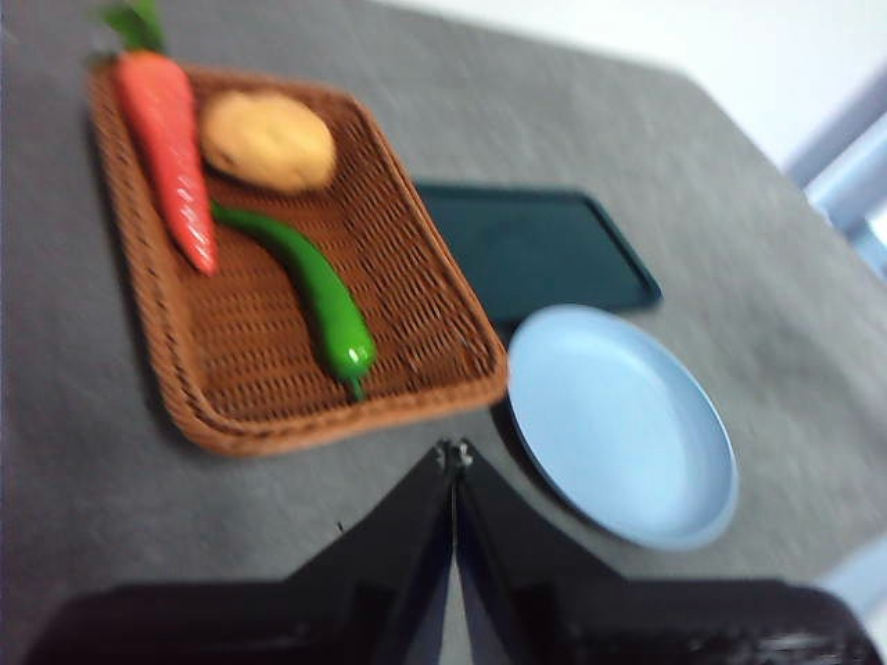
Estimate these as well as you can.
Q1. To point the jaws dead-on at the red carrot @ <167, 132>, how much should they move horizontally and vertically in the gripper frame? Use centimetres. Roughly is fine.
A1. In the gripper's own frame, pointing the fingers straight at the red carrot @ <167, 132> calls for a shift of 17 centimetres to the left and 5 centimetres up.

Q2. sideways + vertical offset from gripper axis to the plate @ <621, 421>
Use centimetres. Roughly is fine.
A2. To center the plate @ <621, 421> on the tool axis, the gripper moves 13 centimetres to the right and 17 centimetres down.

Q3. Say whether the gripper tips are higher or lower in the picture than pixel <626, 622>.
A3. In the picture, the gripper tips appear higher than pixel <626, 622>.

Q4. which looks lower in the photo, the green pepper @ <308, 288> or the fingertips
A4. The fingertips are lower in the photo.

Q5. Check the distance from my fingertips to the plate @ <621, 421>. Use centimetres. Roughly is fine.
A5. Something like 39 centimetres.

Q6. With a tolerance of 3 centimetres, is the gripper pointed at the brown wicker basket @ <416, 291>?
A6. no

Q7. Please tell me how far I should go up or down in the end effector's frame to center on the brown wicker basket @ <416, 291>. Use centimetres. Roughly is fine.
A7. Shift 5 centimetres down.

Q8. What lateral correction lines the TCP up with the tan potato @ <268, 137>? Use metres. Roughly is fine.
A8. Estimate: 0.12 metres to the left.

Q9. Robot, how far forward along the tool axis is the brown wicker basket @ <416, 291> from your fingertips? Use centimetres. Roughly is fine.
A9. About 31 centimetres along the axis.

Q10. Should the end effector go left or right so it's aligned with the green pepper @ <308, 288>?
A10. For the green pepper @ <308, 288>, it's left.

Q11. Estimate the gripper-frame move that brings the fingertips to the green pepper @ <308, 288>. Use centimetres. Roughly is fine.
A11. Go 9 centimetres to the left, 4 centimetres down and 27 centimetres forward.

